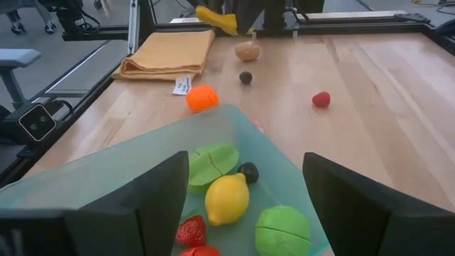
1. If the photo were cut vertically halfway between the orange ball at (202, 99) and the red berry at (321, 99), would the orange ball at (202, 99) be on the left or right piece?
left
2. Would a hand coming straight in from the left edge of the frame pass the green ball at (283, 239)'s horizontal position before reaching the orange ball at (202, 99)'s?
no
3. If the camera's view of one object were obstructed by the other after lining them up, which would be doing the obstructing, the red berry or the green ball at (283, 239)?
the green ball
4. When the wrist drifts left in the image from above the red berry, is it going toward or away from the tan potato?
toward
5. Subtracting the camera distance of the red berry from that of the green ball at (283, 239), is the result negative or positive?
negative
